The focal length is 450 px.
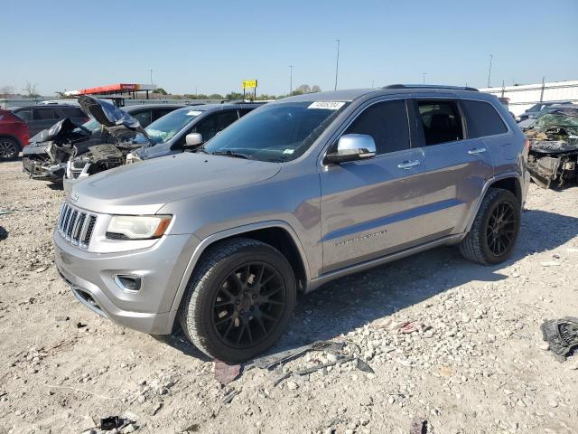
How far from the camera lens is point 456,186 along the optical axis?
4.27 m

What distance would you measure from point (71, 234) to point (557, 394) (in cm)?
330

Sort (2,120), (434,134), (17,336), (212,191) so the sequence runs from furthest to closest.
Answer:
(2,120)
(434,134)
(17,336)
(212,191)

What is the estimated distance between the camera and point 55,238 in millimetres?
3324

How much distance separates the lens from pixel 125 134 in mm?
6977

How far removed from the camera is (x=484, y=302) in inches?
157

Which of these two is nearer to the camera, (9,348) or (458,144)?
(9,348)

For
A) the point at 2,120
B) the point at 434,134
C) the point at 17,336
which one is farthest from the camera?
the point at 2,120

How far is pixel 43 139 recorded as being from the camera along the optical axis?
8664 mm

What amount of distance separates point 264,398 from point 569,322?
96.7 inches

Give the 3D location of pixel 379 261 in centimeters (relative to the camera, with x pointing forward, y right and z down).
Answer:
(381, 77, 38)

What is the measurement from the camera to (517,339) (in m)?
3.40

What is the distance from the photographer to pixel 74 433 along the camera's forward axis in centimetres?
249

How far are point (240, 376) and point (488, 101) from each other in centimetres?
388

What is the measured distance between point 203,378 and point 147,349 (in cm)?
59

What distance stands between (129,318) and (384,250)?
2.08 meters

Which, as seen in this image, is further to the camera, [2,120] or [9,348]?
[2,120]

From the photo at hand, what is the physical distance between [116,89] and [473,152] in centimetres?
1994

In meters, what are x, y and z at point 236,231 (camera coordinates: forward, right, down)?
(2.92, -0.34, 0.10)

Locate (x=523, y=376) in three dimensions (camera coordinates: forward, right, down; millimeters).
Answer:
(2945, 1528, 1040)

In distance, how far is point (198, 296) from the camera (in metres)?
2.82

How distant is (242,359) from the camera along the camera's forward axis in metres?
3.08

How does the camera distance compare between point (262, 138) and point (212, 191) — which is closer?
point (212, 191)
